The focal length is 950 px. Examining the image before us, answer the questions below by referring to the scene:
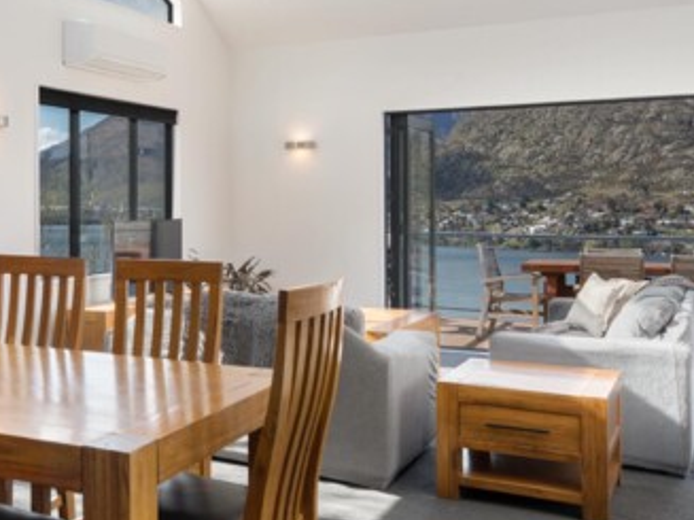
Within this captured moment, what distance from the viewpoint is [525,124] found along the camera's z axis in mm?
11848

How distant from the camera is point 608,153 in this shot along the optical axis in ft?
39.1

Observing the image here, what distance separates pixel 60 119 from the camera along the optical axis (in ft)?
20.6

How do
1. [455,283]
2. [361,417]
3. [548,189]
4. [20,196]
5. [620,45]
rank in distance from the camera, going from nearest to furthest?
1. [361,417]
2. [20,196]
3. [620,45]
4. [455,283]
5. [548,189]

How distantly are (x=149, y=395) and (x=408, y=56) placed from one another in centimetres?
594

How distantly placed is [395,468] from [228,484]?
5.89 ft

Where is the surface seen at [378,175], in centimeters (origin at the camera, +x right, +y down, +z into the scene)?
(22, -71, 806)

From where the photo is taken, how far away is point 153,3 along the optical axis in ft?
23.8

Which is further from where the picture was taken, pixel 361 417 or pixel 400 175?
pixel 400 175

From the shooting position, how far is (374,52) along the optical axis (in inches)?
316

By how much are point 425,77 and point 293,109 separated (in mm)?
1154

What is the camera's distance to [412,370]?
14.8ft

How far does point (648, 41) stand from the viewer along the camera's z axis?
7389 millimetres

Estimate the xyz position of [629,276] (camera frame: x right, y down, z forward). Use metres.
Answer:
(2.00, 0.10, 7.71)

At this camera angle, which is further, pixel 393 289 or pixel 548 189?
pixel 548 189

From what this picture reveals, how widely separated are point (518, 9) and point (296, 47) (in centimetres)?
186

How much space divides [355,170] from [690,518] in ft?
14.9

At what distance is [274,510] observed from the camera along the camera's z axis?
7.46ft

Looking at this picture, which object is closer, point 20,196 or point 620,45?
point 20,196

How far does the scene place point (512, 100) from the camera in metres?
7.71

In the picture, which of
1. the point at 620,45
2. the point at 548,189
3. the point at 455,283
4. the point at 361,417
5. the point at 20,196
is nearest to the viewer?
the point at 361,417

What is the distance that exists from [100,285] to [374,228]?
2.46m

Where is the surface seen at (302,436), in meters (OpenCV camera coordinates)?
(-0.12, 0.42, 2.36)
